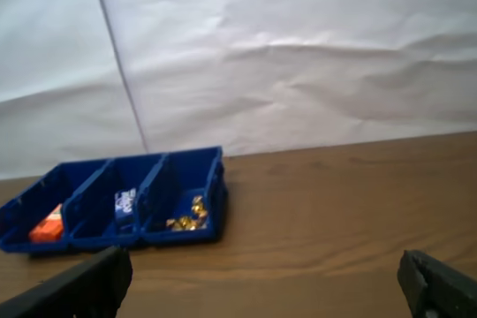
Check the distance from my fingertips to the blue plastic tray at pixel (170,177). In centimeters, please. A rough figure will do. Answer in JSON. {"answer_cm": 41}
